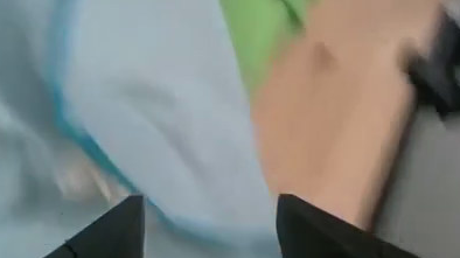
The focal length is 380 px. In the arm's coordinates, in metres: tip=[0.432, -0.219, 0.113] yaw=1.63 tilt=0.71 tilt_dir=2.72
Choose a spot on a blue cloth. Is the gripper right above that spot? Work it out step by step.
Blue cloth: at (30, 47)
Where the gripper would land: (122, 233)
Gap right in the picture ≈ -0.058 m
Gap up in the picture ≈ 0.104 m
Picture right, in the arm's axes = (cos(yaw), sin(yaw)) = (cos(1.63), sin(1.63)) = (-0.059, 0.998)
Picture up, in the arm's axes = (-sin(yaw), cos(yaw)) = (-0.998, -0.059)
Move = gap right * picture right + gap up * picture up = -0.058 * (-0.059, 0.998) + 0.104 * (-0.998, -0.059) = (-0.100, -0.064) m
New position = tip + move = (0.432, -0.219) + (-0.100, -0.064) = (0.332, -0.283) m
Distance to move = sqrt((-0.100)^2 + (-0.064)^2) = 0.119 m
Lined up (within 0.02 m)? 0.119 >= 0.02, so no
